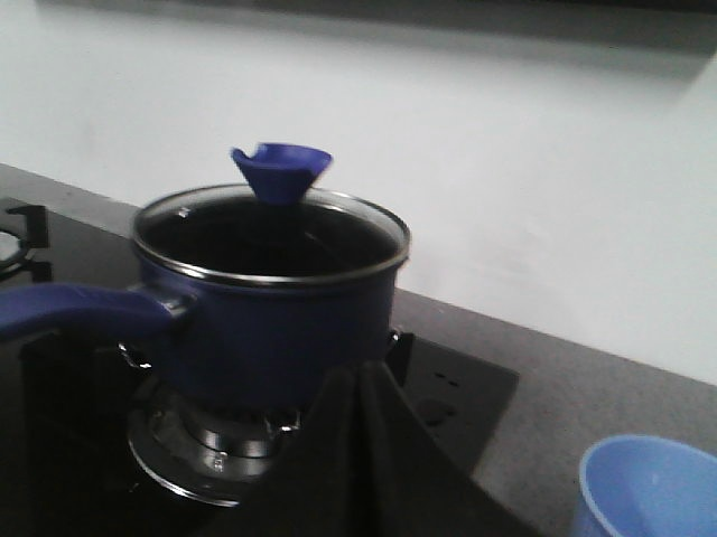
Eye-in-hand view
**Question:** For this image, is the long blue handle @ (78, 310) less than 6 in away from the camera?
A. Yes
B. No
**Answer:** B

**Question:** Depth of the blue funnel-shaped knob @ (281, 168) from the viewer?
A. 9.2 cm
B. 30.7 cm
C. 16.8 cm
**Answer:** B

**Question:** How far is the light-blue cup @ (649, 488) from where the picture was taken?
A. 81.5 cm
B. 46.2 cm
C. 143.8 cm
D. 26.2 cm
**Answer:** D

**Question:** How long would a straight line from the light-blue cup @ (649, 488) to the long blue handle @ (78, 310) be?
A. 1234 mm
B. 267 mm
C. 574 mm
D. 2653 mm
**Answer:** B

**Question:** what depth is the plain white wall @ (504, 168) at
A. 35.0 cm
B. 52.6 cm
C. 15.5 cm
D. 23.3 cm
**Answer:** B

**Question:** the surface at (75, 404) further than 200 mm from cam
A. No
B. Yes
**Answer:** B

